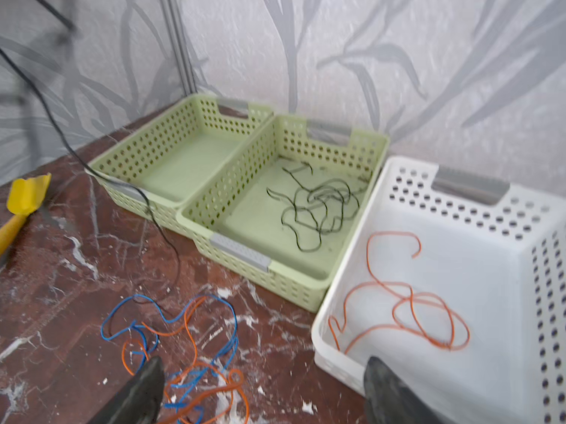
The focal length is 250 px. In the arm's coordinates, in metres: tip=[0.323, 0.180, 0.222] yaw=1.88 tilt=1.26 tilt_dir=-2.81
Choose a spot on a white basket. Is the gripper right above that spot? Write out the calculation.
White basket: at (553, 307)
Going straight down, the gripper lands: below the picture
Gap right in the picture ~ 0.298 m
Gap up in the picture ~ 0.103 m
Picture right, in the arm's axes = (cos(yaw), sin(yaw)) = (cos(1.88), sin(1.88)) = (-0.304, 0.953)
Picture up, in the arm's axes = (-sin(yaw), cos(yaw)) = (-0.953, -0.304)
Move = gap right * picture right + gap up * picture up = 0.298 * (-0.304, 0.953) + 0.103 * (-0.953, -0.304) = (-0.189, 0.253) m
Goal = tip + move = (0.323, 0.180) + (-0.189, 0.253) = (0.134, 0.433) m
Distance to move = sqrt((-0.189)**2 + 0.253**2) = 0.316 m
Lined up (within 0.02 m)? 0.316 >= 0.02, so no
